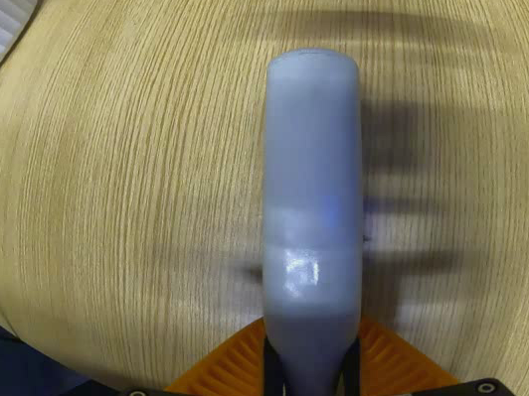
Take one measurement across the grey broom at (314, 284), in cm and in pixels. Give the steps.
Physical size ≈ 3.3 cm
Endpoints: (262, 283), (361, 285)
Apparent size = √((361 - 262)² + (285 - 283)²) = 99 px
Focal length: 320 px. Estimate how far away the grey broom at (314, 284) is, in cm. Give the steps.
Distance = focal length · physical size / apparent size = 320 · 3.3 / 99 = 10.7 cm
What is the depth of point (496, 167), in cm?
14.0
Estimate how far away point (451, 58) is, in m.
0.150
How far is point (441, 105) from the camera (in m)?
0.148
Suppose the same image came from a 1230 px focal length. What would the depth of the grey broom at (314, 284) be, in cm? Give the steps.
Distance = focal length · physical size / apparent size = 1230 · 3.3 / 99 = 41.0 cm
